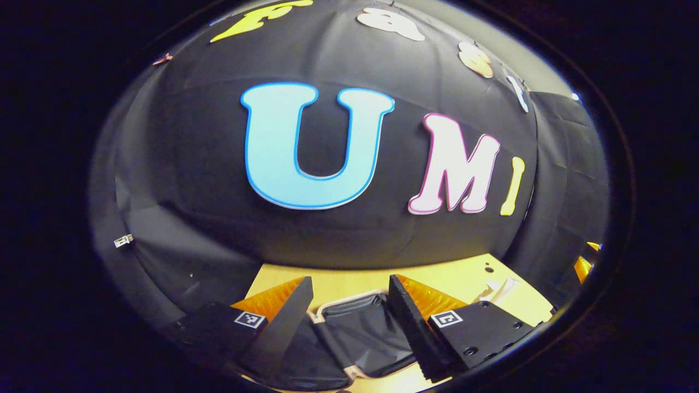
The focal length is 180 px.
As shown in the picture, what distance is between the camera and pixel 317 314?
343 millimetres

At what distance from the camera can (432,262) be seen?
1.878 ft

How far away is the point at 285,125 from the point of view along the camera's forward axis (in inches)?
11.61

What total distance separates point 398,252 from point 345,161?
1.158 ft

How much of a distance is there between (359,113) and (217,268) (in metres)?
0.711

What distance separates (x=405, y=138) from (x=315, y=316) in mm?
523

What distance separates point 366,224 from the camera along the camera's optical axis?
43.5cm

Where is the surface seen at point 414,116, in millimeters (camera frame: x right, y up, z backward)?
(140, 217, -345)

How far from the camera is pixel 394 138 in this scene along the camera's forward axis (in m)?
0.357

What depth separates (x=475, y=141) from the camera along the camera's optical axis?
40.0 centimetres

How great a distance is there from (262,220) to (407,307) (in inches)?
15.54

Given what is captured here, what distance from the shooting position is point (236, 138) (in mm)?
291

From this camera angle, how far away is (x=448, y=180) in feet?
1.391

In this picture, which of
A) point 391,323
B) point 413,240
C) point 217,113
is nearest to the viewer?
point 217,113

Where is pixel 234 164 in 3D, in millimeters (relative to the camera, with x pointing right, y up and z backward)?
(-256, 87, -312)

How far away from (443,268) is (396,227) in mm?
404

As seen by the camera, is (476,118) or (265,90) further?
(476,118)

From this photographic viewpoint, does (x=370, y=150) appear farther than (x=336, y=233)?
No

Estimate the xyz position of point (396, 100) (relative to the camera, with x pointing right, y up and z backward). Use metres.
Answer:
(0.095, 0.248, -0.323)

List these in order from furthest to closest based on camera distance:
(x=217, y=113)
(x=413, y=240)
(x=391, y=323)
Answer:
1. (x=413, y=240)
2. (x=391, y=323)
3. (x=217, y=113)

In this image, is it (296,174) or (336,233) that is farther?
(336,233)

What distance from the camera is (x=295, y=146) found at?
0.314m

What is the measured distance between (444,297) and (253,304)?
4.81 inches
